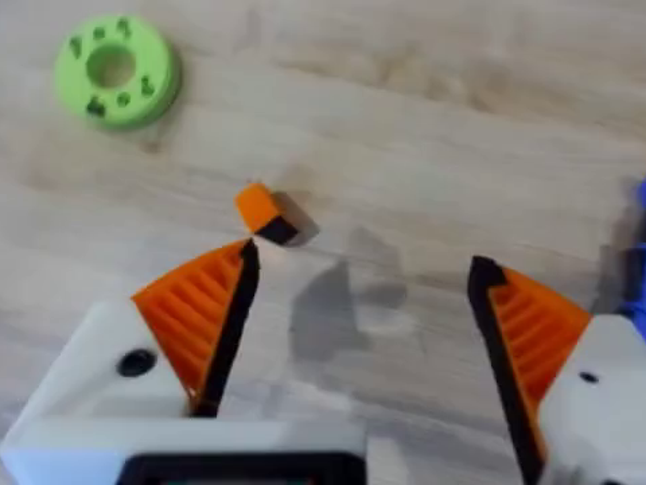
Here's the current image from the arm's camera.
est. distance the small orange ribbed wedge @ (268, 217) to the spot at pixel (141, 206) - 11.6 cm
the small orange ribbed wedge @ (268, 217) z-depth - 31.8 cm
true distance the spot at pixel (109, 325) to the spot at pixel (428, 326) - 23.8 cm
measured distance the spot at pixel (88, 225) to the spot at pixel (395, 93) - 24.9 cm
camera range to the spot at pixel (88, 225) - 37.8 cm
